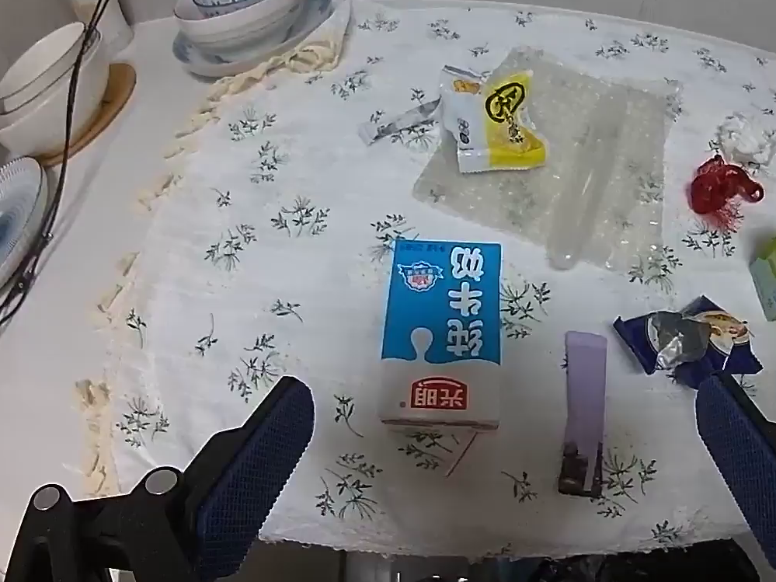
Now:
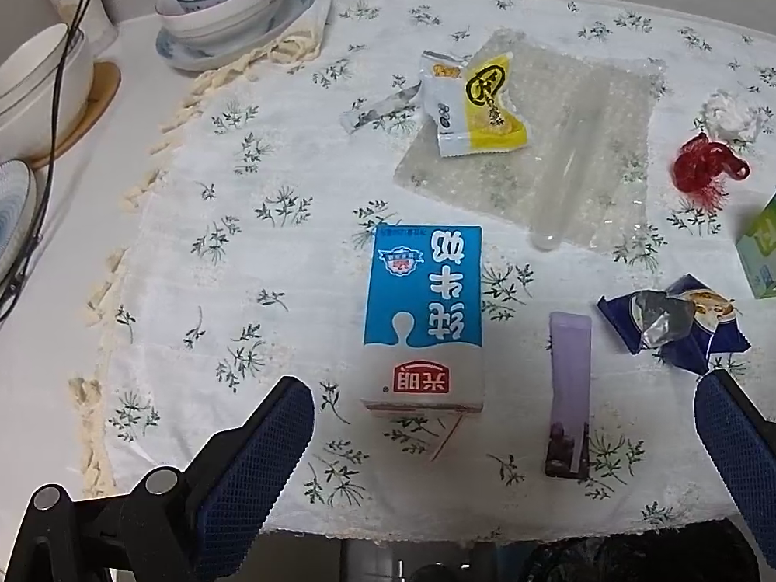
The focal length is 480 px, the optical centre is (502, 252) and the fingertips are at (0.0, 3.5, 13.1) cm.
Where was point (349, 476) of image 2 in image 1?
[361, 490]
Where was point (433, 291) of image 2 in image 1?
[452, 308]
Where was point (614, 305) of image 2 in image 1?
[630, 326]
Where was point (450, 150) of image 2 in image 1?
[470, 166]
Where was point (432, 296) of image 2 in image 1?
[451, 313]
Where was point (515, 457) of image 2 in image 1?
[528, 474]
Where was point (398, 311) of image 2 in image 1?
[417, 326]
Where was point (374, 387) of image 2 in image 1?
[391, 402]
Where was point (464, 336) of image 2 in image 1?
[482, 354]
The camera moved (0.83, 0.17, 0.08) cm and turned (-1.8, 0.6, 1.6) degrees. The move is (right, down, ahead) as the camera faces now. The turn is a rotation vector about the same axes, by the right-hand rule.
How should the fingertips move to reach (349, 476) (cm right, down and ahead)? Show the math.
Match in image 1: (361, 490)
Lens distortion: too large to triangulate
Depth ~ 23.8 cm
Right of the camera ~ -8.6 cm
Down from the camera ~ 12.5 cm
From the fingertips = (right, down, depth) - fingertips = (-8.6, 12.5, 23.8) - (0.0, 3.5, 13.1) = (-8.6, 9.0, 10.7) cm
Between the fingers? no
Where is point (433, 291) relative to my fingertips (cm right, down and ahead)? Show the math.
Match in image 1: (452, 308)
Lens distortion: small
With the camera's turn undone = (452, 308) rotated by (1.8, -0.6, -1.6) degrees = (448, 294)
Parallax in x = 448 - 433 = 15 px
Pixels from centre = 448 - 502 = -54 px
Depth = (focal length * move right - pixels from centre * move ahead) / parallax = (480 * 0.83 - (-54) * 0.08) / 15 = (398.4 - (-4.32)) / 15 = 402.72 / 15 = 26.8 cm
Right of the camera = (x - centre x) * depth / focal length = (433 - 502) * 26.8 / 480 = -3.9 cm
Down from the camera = (y - centre y) * depth / focal length = (291 - 252) * 26.8 / 480 = 2.2 cm
From the fingertips = (right, down, depth) - fingertips = (-3.9, 2.2, 26.8) - (0.0, 3.5, 13.1) = (-3.9, -1.3, 13.7) cm
Between the fingers? no
